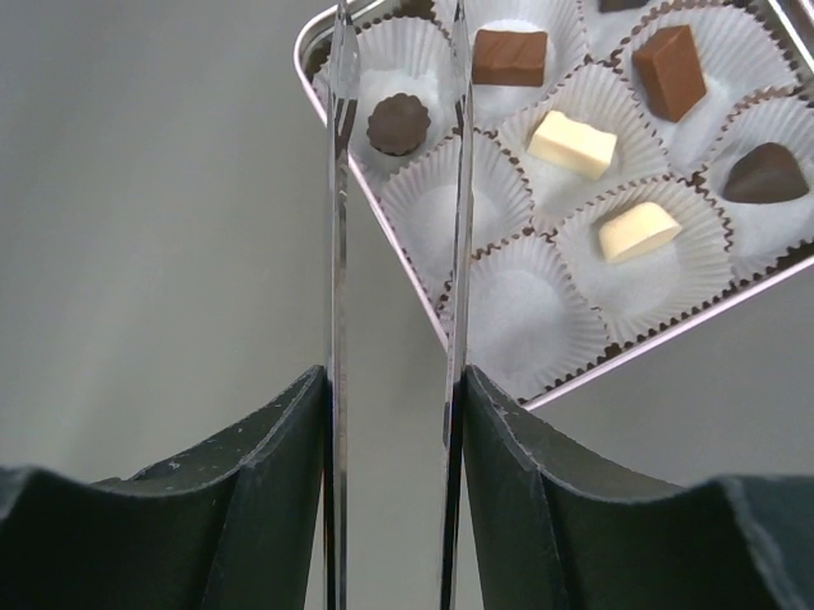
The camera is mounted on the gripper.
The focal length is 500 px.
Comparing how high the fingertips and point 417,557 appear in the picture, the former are higher.
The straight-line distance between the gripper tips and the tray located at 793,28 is 21.3 cm.
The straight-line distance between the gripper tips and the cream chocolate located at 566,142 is 13.7 cm.
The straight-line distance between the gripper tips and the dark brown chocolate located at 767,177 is 18.8 cm.
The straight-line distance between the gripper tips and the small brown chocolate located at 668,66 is 18.2 cm.
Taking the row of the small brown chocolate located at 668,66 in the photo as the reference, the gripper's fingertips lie below it.
